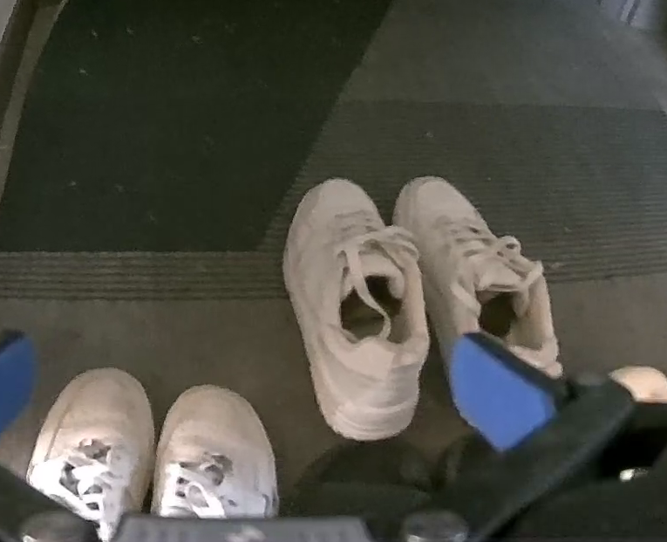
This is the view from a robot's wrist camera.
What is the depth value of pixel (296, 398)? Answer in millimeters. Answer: Close to 593 millimeters.
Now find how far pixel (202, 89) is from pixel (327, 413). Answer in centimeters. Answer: Around 45 centimeters, point to point.
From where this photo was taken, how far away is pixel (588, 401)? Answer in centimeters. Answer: Maybe 10 centimeters.
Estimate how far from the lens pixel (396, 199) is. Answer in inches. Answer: Approximately 29 inches.
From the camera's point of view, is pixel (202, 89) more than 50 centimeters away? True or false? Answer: true
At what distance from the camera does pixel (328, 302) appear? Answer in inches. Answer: I'd estimate 23 inches.
